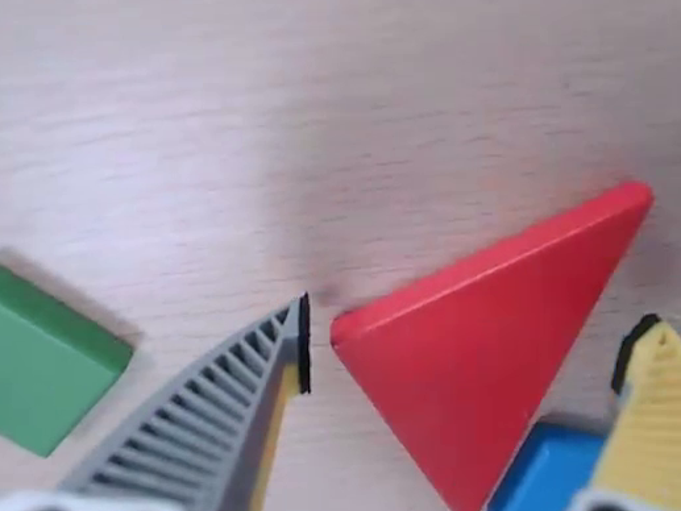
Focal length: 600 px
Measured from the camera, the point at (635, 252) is 12.4cm away.
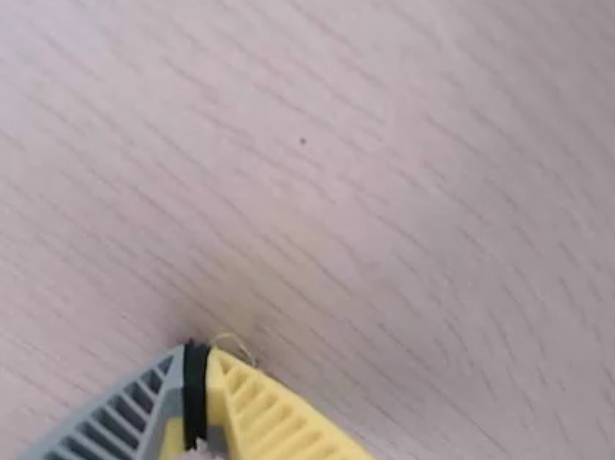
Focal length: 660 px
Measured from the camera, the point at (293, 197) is 10.5cm away.
